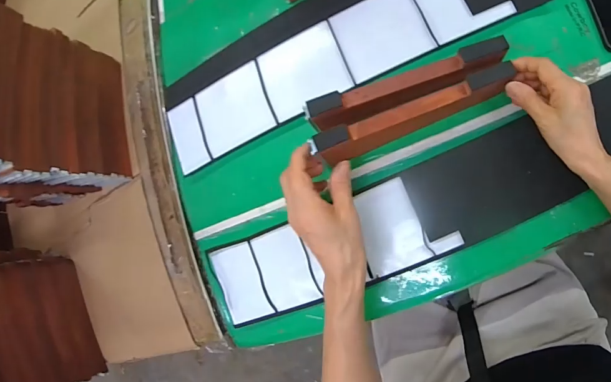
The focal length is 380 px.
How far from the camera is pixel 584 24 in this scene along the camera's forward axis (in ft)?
1.010

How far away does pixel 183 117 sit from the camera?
481 mm

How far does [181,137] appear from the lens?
0.484 meters

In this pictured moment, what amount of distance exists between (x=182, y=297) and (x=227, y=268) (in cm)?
9.7

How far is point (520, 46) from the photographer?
1.077ft

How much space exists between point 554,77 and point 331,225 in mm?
237

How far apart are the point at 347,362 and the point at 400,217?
15.8 cm

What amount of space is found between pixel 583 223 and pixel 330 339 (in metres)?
0.277

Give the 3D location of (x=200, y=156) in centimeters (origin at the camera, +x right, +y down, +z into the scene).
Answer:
(-13.3, -3.9, 46.8)

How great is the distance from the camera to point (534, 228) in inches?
12.84

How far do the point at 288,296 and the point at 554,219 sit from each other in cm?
29.8

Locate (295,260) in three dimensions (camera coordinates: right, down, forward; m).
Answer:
(-0.013, 0.077, 0.425)

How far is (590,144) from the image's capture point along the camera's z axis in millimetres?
257

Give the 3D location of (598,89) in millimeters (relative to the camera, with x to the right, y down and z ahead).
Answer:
(303, -101, 303)

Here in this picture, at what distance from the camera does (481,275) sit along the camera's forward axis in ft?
1.158

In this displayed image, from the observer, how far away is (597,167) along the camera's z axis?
0.833 feet

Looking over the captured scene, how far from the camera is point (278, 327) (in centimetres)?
44.4

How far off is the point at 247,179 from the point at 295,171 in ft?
0.428
